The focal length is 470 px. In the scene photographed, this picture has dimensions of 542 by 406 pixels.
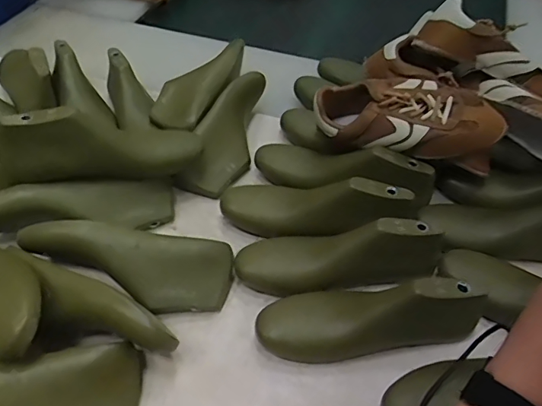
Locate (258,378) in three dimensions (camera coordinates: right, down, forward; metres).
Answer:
(-0.014, 0.199, 0.536)

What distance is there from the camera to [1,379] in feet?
1.470

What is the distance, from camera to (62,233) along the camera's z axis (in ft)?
1.859

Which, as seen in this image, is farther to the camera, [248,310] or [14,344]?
[248,310]

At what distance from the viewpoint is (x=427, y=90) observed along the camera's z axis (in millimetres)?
652

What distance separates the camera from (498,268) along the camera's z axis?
0.625 meters

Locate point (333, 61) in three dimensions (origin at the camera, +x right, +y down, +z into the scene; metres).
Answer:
(0.118, -0.271, 0.909)

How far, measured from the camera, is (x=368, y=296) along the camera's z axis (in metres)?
0.548

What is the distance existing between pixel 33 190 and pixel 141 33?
0.575 m

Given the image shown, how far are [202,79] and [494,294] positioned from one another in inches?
20.38

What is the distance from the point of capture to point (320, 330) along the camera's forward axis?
1.765 feet

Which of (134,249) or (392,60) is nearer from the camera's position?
(134,249)

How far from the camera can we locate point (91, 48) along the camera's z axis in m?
1.062

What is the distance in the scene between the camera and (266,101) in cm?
102.9

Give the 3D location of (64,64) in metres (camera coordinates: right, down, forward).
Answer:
(-0.349, -0.234, 0.788)

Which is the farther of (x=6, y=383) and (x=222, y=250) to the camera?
(x=222, y=250)

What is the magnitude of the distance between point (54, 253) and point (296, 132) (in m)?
0.411

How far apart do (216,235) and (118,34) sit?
2.074 feet

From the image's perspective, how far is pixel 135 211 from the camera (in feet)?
2.091

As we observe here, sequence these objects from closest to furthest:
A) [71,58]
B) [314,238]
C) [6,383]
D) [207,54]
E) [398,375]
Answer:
[6,383] → [398,375] → [314,238] → [71,58] → [207,54]

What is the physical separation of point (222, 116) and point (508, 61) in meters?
0.421

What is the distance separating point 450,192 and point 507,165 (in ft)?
0.299

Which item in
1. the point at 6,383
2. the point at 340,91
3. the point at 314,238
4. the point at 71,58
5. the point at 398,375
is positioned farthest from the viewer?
the point at 71,58
